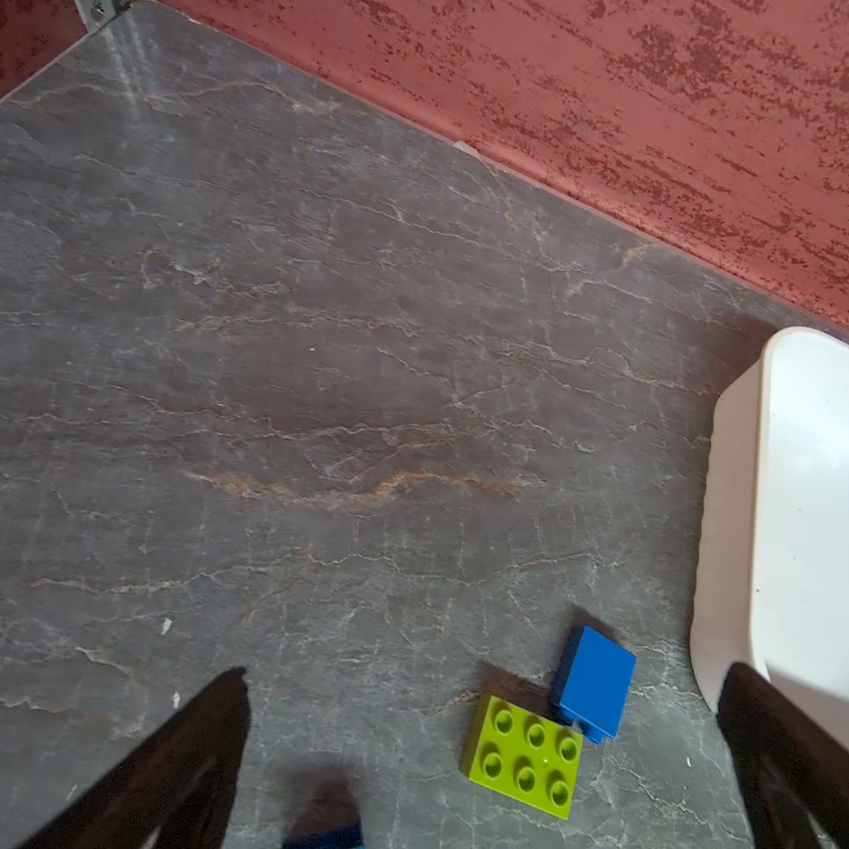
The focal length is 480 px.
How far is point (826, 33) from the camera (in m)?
0.297
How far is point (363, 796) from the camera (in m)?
0.208
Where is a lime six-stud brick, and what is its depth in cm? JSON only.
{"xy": [521, 758], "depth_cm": 21.4}
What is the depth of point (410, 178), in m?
0.367
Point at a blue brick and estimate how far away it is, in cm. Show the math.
Location: (593, 683)
Endpoints: (555, 672), (627, 696)
Apparent size = √((627 - 555)² + (696 - 672)²) = 76 px
True size ≈ 3.7 cm
Distance = focal length × true size / apparent size = 480 × 3.7 / 76 = 23.4 cm
